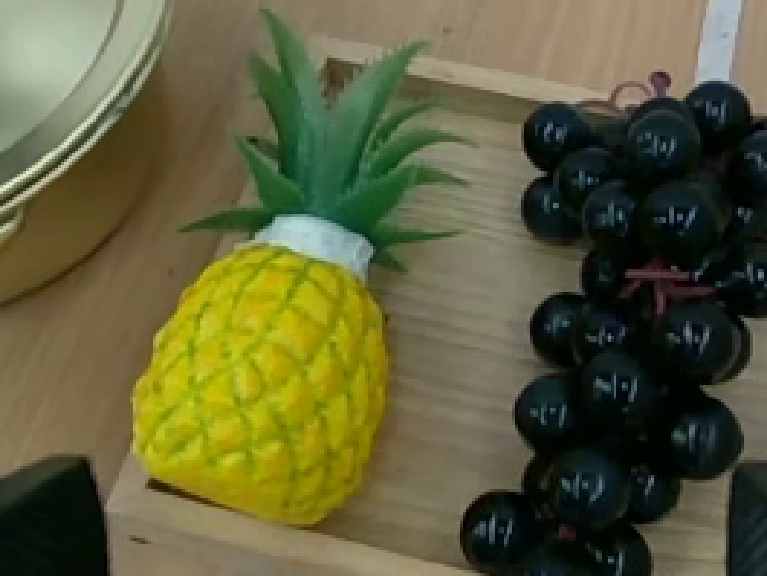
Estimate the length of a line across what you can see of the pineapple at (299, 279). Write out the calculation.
True size ≈ 12.1 cm
Endpoints: (226, 502), (370, 68)
Apparent size = √((370 - 226)² + (502 - 68)²) = 457 px
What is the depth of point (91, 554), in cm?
11.1
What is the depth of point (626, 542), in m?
0.277
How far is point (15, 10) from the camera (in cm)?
30.5
